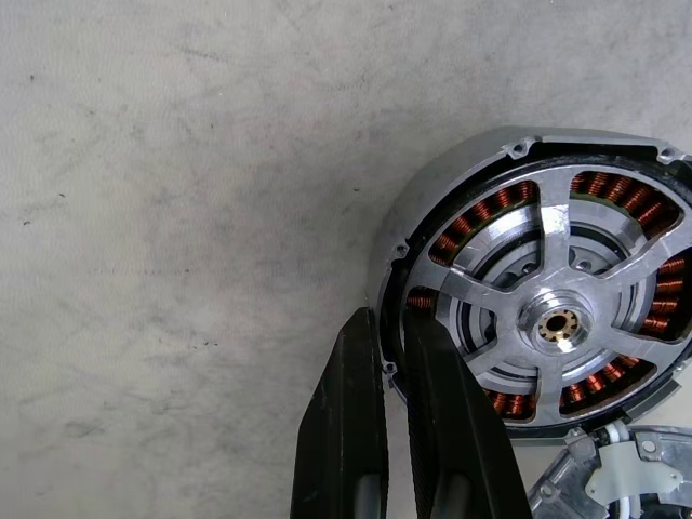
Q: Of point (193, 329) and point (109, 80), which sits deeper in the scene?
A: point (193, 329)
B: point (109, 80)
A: A
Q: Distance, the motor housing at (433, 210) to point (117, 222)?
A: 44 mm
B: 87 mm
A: B
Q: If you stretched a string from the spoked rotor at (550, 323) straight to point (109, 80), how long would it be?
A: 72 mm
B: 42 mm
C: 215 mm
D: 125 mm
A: D
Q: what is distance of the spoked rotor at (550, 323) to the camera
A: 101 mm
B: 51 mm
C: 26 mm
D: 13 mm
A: A
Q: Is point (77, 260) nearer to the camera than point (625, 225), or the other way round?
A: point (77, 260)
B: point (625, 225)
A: B
